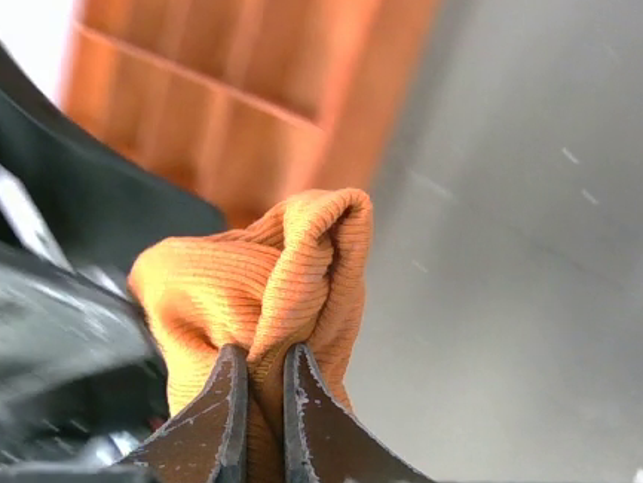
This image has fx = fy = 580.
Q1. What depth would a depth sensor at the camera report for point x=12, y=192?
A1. Along the camera's viewing axis, point x=12, y=192 is 8.4 inches out.

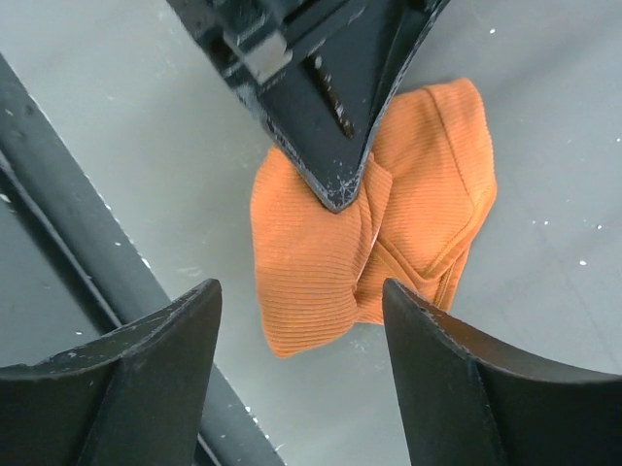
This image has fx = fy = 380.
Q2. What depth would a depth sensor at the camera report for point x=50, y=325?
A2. Along the camera's viewing axis, point x=50, y=325 is 7.6 inches out.

